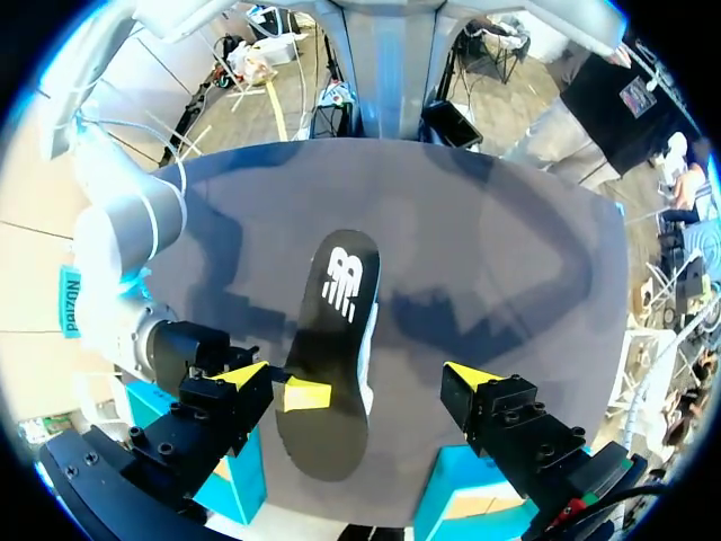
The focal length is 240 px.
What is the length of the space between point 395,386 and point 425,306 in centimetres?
16.1

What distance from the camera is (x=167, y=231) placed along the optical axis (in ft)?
0.705

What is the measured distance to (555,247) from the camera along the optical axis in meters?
0.395

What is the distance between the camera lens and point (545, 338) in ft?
1.252

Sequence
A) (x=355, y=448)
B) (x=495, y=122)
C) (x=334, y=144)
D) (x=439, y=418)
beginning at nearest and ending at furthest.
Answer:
(x=355, y=448), (x=439, y=418), (x=334, y=144), (x=495, y=122)

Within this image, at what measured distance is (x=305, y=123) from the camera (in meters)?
1.320

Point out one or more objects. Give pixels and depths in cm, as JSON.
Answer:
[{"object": "insole", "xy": [331, 338], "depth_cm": 18.9}]

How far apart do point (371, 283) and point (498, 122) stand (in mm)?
1760

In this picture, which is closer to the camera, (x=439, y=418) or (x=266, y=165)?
(x=439, y=418)

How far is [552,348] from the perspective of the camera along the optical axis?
377 millimetres

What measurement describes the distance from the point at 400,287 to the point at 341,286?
0.246 metres

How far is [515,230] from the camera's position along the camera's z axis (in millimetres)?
410

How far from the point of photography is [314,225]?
453 mm

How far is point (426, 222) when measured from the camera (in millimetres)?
431

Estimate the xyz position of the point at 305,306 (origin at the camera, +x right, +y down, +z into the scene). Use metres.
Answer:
(-0.044, 0.025, 0.194)

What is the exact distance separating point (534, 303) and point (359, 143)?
0.502 m

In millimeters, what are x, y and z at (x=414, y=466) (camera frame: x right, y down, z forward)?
(121, 414, 388)

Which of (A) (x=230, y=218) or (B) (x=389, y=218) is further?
(A) (x=230, y=218)
